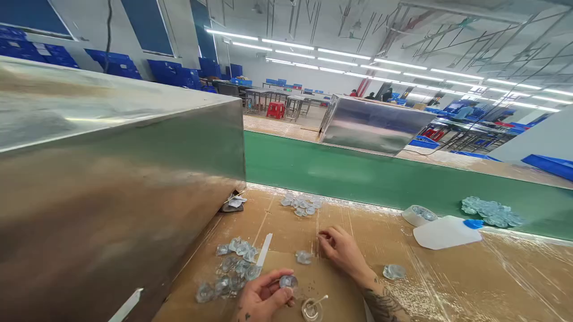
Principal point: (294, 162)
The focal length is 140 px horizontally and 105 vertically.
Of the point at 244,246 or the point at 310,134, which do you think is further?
the point at 310,134

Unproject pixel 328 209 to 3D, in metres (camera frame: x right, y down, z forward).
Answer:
(0.120, 0.223, 0.499)

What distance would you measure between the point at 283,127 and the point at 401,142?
0.93m

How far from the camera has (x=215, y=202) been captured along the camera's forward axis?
0.34 metres

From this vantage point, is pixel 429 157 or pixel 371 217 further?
pixel 429 157

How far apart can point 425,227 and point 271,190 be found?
20.93 inches

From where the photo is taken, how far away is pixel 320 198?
0.53 metres

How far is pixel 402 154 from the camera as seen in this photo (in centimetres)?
111.9

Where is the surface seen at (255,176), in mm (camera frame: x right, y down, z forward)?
(-322, 161, 1156)

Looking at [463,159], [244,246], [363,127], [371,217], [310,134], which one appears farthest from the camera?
[463,159]

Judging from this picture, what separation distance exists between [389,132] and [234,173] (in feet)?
3.55

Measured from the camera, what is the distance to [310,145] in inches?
42.27

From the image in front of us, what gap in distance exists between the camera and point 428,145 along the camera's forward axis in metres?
2.26

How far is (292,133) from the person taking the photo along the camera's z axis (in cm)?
110.5

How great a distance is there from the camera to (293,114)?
3941mm

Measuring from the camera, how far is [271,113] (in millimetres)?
3694

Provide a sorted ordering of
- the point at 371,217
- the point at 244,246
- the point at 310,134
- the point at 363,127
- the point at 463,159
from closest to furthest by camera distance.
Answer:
1. the point at 244,246
2. the point at 371,217
3. the point at 363,127
4. the point at 310,134
5. the point at 463,159

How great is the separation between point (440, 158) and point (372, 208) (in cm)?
126.4

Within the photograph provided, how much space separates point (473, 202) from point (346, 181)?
645 millimetres

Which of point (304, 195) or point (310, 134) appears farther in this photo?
point (310, 134)

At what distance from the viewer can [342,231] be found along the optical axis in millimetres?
355

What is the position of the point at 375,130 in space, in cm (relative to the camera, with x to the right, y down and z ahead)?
(57.9, -29.7, 100.2)

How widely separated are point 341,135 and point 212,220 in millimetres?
1030
